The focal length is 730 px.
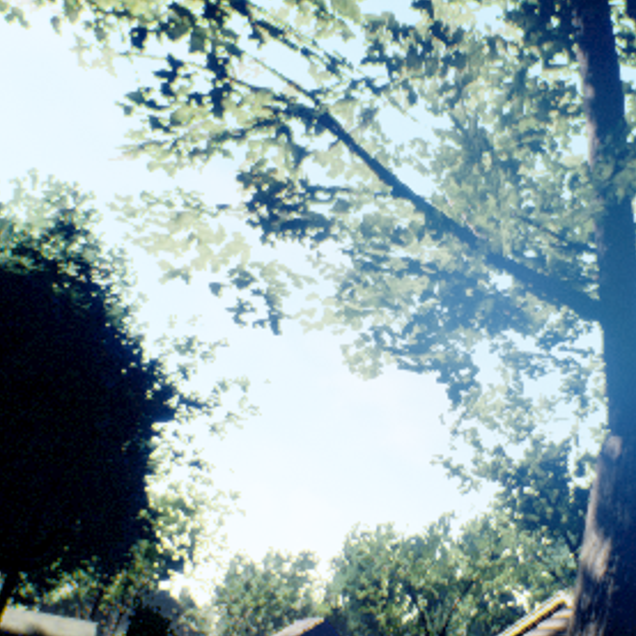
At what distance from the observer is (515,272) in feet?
18.0

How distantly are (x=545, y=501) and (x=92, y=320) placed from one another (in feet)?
109

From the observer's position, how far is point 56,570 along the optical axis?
78458 mm

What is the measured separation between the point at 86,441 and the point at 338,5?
144ft

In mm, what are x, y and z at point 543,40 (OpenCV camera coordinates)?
(1352, -1642, 4231)

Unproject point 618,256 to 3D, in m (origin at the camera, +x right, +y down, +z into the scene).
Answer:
(2.22, -0.45, 5.10)

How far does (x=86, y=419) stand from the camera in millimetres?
53791

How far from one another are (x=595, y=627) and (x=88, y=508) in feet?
219

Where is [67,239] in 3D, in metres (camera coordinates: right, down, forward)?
(-15.90, -5.06, 52.23)

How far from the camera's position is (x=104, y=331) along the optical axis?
5618 centimetres

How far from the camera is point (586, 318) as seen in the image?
5.77 metres

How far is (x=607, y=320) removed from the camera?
5.14m

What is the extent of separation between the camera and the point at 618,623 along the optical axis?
4.41 meters

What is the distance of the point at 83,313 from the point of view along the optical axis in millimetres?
53104

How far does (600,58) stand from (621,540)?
3.44m

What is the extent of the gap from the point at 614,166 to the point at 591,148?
0.24 m

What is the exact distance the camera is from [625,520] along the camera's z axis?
4.71 m

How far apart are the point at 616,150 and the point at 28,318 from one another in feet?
162
